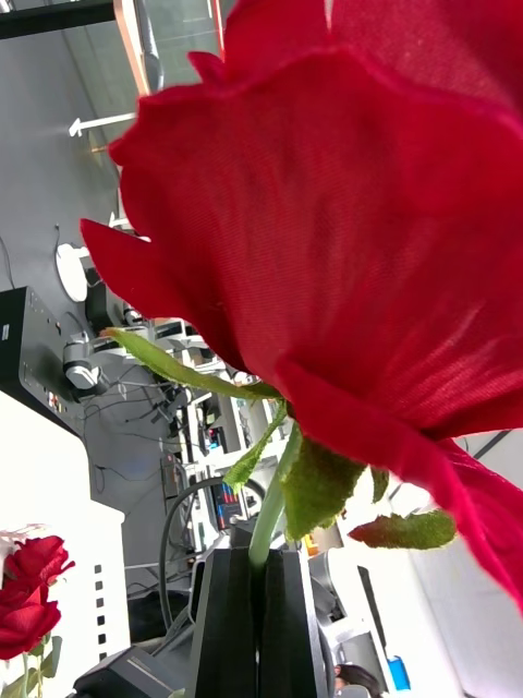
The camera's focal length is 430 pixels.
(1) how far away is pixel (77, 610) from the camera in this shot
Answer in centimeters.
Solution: 67.5 cm
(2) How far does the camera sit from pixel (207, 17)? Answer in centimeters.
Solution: 514.5 cm
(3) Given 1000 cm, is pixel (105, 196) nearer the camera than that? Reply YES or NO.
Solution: YES
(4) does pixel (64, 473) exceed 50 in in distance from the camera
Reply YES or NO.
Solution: NO
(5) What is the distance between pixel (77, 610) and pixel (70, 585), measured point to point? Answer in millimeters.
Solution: 40 mm
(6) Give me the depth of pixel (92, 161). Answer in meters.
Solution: 4.931 m
